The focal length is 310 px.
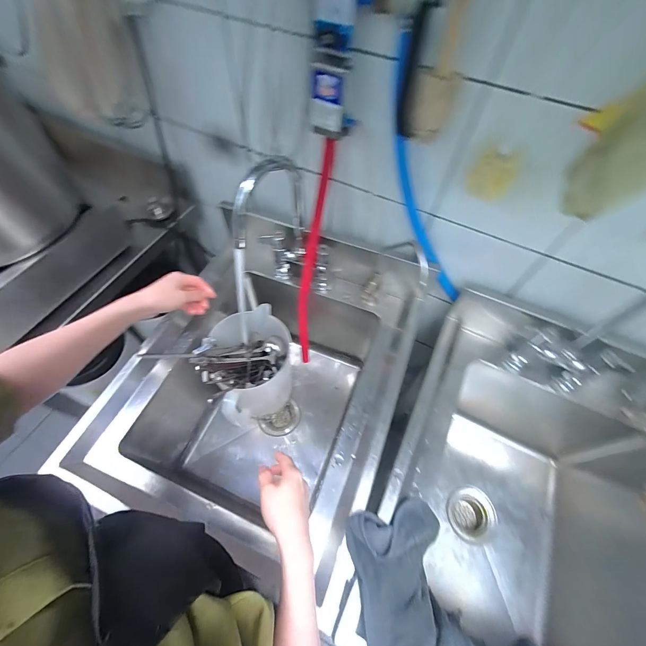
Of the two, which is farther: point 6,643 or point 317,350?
point 317,350

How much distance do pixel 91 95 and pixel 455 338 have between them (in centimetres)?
89.6

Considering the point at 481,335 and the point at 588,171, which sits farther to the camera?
the point at 481,335

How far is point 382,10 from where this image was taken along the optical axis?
1.185 ft

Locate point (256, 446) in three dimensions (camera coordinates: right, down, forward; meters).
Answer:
(-0.169, 0.314, 0.778)

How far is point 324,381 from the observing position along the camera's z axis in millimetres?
897

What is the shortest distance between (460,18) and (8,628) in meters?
0.602

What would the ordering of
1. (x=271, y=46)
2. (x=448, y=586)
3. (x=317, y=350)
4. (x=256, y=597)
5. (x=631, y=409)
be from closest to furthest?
(x=256, y=597) < (x=271, y=46) < (x=631, y=409) < (x=448, y=586) < (x=317, y=350)

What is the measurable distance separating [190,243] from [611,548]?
1.201 m

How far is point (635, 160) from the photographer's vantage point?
0.287 meters

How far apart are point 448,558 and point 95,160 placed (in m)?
1.416

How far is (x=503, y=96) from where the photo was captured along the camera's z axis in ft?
1.253

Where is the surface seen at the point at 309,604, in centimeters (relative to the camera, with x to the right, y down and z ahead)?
(-1.3, 27.8, 30.2)

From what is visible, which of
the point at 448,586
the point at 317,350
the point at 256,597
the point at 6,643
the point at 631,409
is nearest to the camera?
the point at 6,643

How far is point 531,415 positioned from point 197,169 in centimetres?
99.6

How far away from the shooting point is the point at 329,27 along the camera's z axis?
1.282 feet

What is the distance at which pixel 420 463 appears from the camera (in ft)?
1.748

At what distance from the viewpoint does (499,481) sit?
2.563ft

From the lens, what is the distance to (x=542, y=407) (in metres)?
0.667

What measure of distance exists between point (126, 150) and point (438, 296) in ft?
2.713

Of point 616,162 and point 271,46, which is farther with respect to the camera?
point 271,46

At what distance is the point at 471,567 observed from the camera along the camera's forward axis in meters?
0.678

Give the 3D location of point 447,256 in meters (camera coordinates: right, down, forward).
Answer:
(0.251, -0.133, 0.619)
